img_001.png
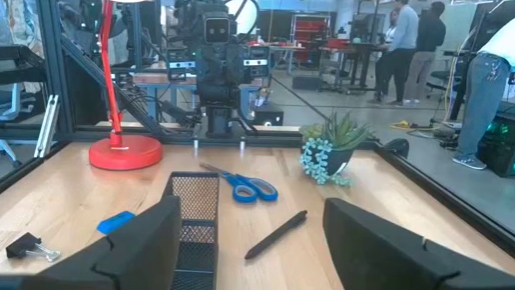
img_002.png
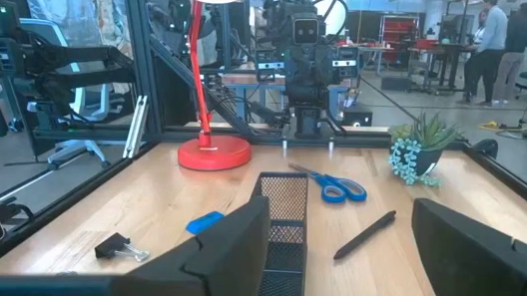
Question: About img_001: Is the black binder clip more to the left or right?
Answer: left

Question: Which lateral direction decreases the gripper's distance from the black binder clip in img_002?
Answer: left

